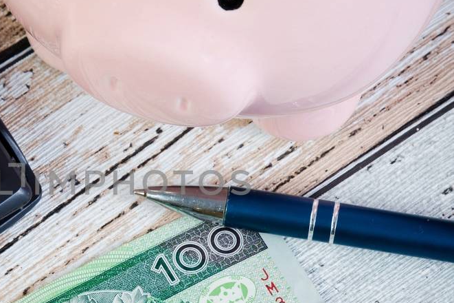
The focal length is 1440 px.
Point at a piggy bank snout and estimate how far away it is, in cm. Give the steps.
Position in the image: (161, 80)
Edge pixels: (62, 58), (252, 98)
Size in the image = √((252 − 62)² + (98 − 58)²) = 194 px
True size ≈ 4.0 cm
Depth = focal length × true size / size in the image = 1440 × 4.0 / 194 = 29.7 cm
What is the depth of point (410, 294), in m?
0.37
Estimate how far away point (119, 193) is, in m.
0.37
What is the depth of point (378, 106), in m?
0.37
